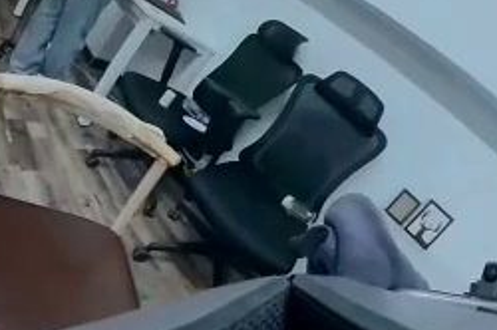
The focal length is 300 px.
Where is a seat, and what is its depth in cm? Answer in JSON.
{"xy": [249, 207], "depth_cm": 116.7}
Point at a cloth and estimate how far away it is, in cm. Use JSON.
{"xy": [360, 249], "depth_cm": 18.0}
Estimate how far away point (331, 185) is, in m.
1.38
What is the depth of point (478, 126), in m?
1.31
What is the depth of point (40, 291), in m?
0.41
